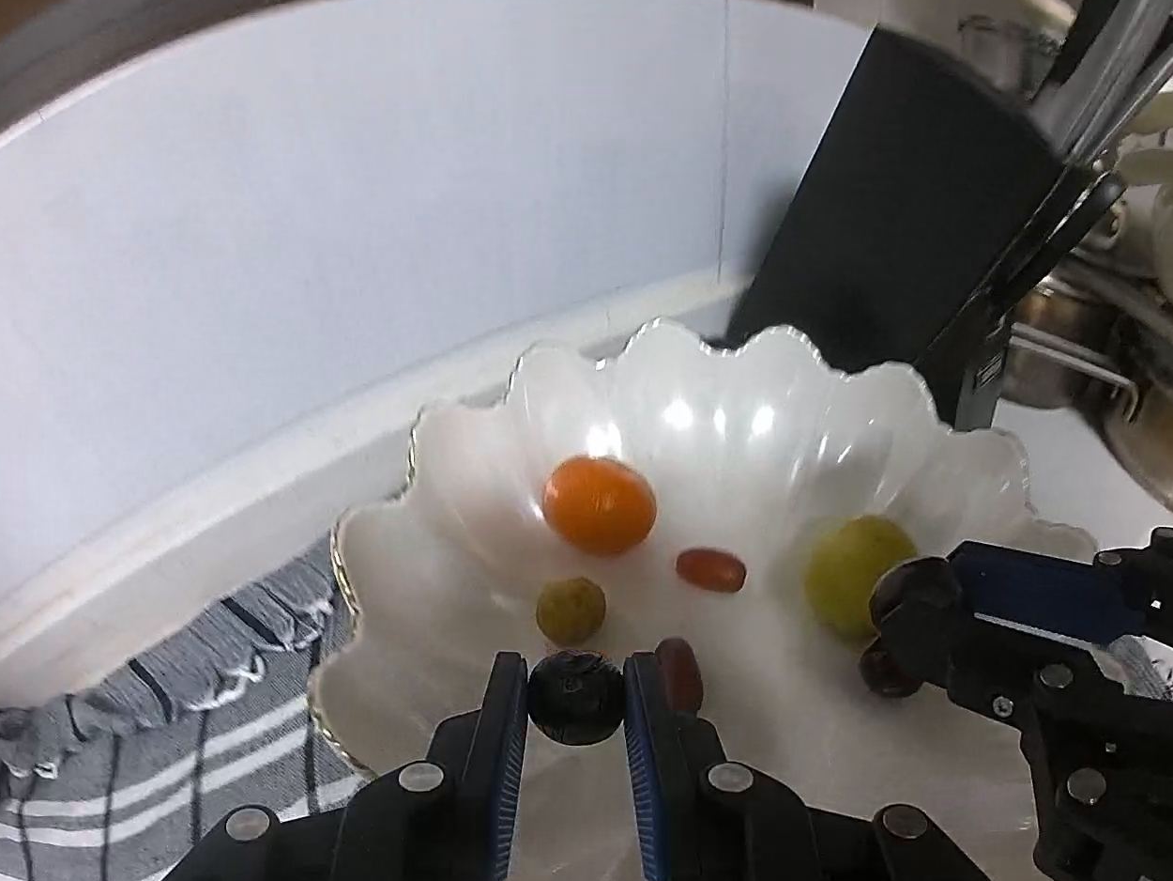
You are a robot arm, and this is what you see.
After swapping the green fruit located at (854, 555) with the small orange fruit located at (599, 504), is the green fruit located at (854, 555) on the left or right side of the small orange fruit located at (599, 504), as seen by the camera?
Options: right | left
Answer: left
Of the small orange fruit located at (599, 504) and the green fruit located at (854, 555), how many sit further right in the photo than the green fruit located at (854, 555): one or none?
Options: none | one
Answer: none
